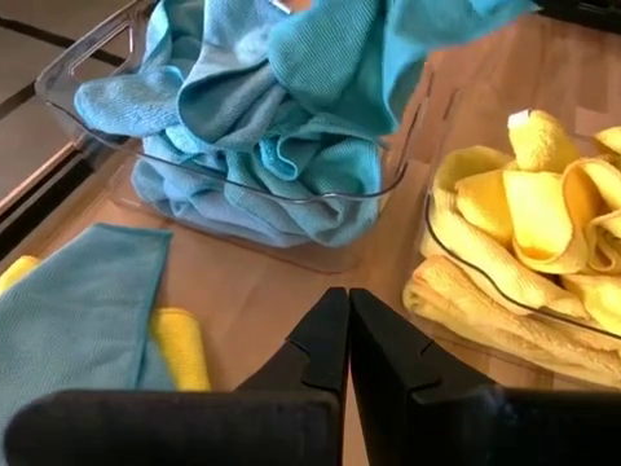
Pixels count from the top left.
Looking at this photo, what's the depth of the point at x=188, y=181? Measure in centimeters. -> Approximately 31.0 cm.
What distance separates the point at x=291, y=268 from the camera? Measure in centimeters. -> Its depth is about 33.1 cm.
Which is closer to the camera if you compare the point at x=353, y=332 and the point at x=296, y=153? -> The point at x=353, y=332 is in front.
